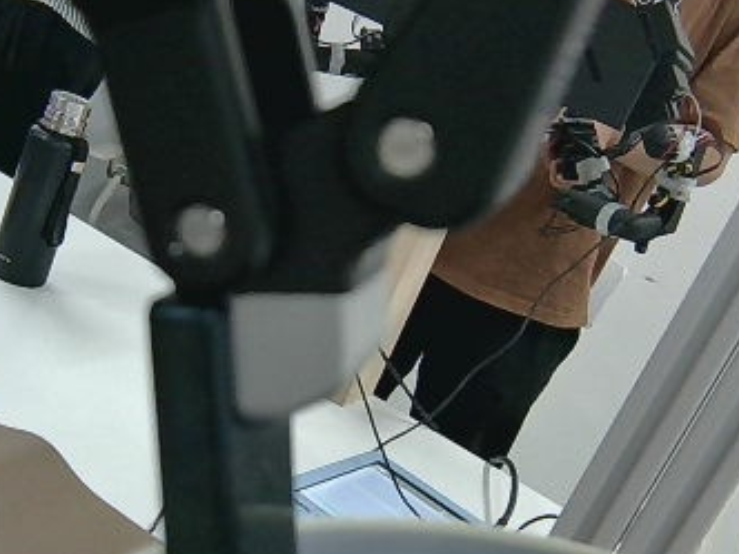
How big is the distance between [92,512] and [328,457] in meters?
0.480

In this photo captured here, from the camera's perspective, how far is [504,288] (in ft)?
5.192

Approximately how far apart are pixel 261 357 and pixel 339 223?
0.016 metres

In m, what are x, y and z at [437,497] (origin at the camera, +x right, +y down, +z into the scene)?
(0.070, 0.228, 1.058)

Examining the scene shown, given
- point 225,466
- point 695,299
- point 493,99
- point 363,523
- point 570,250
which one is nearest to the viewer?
point 493,99

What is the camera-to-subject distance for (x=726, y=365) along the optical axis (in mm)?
477

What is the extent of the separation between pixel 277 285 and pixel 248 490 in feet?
0.090

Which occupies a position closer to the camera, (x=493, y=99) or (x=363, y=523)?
(x=493, y=99)

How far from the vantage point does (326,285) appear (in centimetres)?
10.2

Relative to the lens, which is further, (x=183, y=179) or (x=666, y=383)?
(x=666, y=383)

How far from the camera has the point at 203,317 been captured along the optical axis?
0.336 feet

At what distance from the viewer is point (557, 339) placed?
163.3cm

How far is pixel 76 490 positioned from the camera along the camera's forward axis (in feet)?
2.154

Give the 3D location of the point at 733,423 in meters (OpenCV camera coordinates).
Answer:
(0.164, 0.067, 0.475)

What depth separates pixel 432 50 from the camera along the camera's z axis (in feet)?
0.291

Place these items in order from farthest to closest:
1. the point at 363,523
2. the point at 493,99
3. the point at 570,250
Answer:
the point at 570,250 > the point at 363,523 > the point at 493,99

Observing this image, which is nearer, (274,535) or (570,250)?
(274,535)

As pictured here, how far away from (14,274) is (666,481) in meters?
0.890

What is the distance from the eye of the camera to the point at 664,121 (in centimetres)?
112.8

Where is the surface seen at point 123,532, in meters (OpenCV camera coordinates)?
(-0.156, 0.163, 0.636)

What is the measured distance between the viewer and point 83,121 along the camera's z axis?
115.9 centimetres
